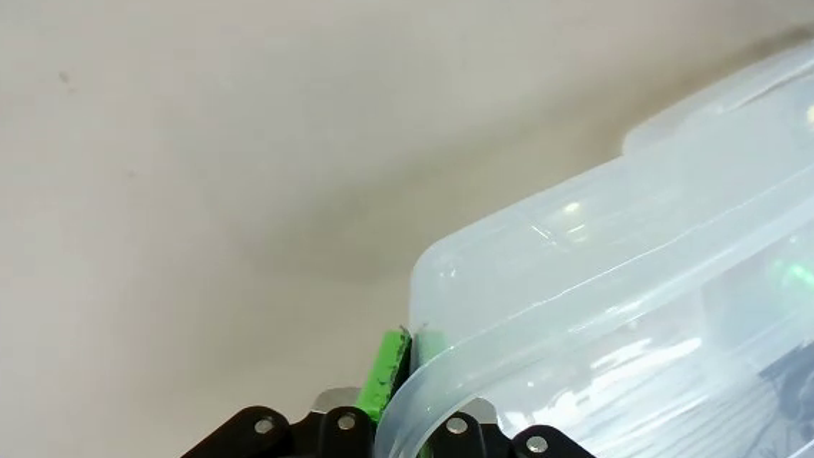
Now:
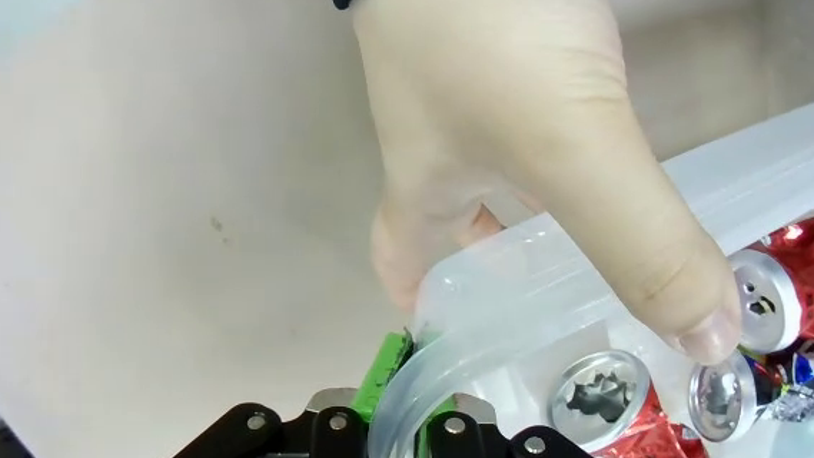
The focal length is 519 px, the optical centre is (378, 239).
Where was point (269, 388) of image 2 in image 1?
[119, 246]
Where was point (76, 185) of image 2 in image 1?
out of view
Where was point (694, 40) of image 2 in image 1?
out of view
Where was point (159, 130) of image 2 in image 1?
[24, 10]
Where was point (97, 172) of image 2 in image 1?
out of view
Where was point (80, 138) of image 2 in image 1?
out of view
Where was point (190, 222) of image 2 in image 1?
[45, 82]
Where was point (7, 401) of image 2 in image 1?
out of view
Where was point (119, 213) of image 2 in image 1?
out of view
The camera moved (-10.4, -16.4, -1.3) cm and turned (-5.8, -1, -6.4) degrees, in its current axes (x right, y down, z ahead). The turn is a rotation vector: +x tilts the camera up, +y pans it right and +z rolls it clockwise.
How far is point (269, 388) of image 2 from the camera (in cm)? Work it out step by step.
Same point in image 1: (119, 246)
Lens distortion: too large to triangulate
Depth ≈ 37.0 cm
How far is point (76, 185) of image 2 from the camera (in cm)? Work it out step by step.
Same point in image 1: out of view, so can't triangulate
Depth ≈ 30.7 cm
